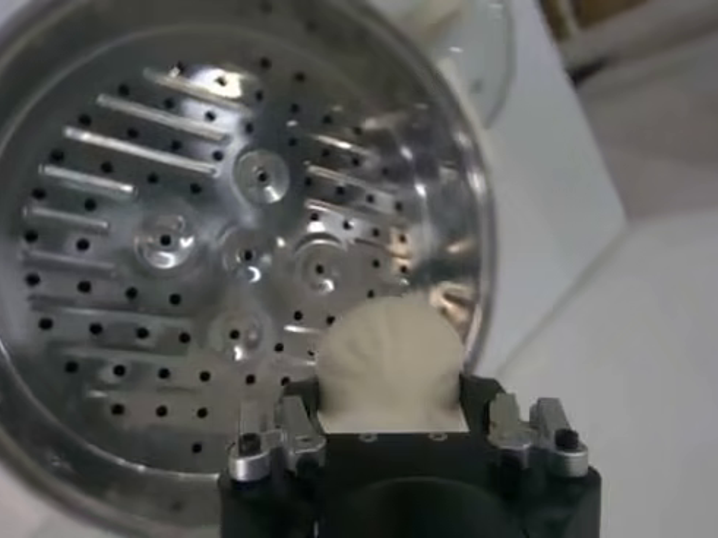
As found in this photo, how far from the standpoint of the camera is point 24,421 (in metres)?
0.244

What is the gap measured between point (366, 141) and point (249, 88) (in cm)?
8.8

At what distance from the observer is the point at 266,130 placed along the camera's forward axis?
31.6 centimetres

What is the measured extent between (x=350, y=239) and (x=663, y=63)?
1.279m

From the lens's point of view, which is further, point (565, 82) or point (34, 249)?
point (565, 82)

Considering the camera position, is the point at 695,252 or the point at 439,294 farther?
the point at 695,252

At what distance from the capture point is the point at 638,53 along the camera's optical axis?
126.9cm

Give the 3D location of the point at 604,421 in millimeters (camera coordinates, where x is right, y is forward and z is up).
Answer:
(249, 476, -154)

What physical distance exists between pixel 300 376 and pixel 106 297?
13.2 centimetres

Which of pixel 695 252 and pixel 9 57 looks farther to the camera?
pixel 695 252

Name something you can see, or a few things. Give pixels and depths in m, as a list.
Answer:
- perforated tray [190, 277]: 0.299 m

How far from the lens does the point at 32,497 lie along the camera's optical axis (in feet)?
0.721

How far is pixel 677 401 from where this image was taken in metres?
0.452

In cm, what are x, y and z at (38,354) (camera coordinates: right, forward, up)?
(-17.6, 26.5, -4.7)

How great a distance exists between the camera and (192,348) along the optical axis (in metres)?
0.302

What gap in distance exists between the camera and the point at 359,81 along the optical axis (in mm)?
330

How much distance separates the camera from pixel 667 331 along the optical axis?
528mm

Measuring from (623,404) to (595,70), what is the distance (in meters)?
1.237
